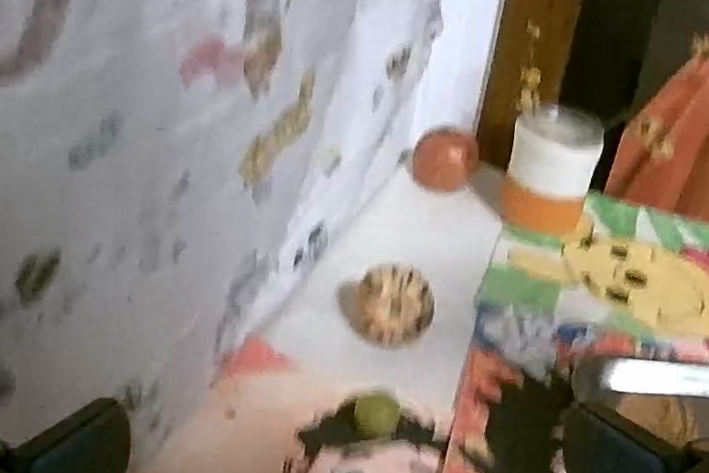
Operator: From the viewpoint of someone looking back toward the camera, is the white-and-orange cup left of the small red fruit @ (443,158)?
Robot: Yes.
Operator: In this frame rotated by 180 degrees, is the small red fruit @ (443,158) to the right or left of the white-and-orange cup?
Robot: Right.
